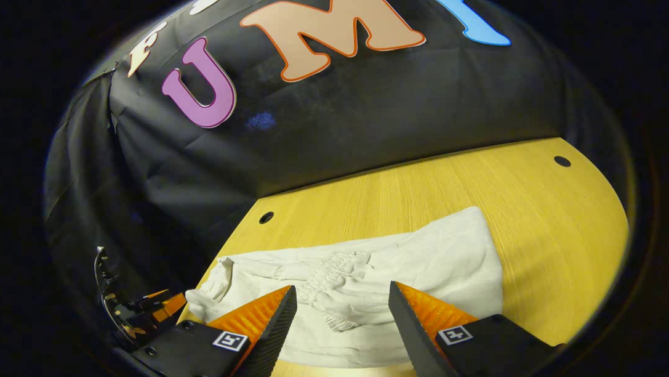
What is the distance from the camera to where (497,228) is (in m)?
0.224

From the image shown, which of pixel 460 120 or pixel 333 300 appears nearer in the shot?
pixel 333 300

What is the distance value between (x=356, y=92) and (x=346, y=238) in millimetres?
361

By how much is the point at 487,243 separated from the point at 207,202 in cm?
83.7

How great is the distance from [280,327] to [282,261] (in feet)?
0.908

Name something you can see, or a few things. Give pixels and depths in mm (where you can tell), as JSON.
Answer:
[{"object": "trousers", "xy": [436, 269], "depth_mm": 174}, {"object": "yellow wooden table", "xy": [528, 196]}, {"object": "elastic waist", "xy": [337, 275], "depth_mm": 231}]

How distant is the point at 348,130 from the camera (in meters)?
0.473

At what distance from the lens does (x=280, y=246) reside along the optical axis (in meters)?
0.413

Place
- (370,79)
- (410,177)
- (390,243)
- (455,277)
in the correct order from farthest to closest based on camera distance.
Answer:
(410,177) > (370,79) > (390,243) > (455,277)

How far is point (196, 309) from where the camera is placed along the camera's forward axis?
258mm

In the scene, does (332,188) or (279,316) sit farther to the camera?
(332,188)

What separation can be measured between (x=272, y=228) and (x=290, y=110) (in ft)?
1.151

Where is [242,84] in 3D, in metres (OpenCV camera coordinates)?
(-0.233, -0.306, 0.399)

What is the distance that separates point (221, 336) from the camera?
0.178ft

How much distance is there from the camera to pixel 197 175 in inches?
23.19

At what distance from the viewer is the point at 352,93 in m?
0.409

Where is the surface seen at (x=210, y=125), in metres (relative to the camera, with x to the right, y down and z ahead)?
(-0.362, -0.220, 0.471)

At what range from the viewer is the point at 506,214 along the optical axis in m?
0.234
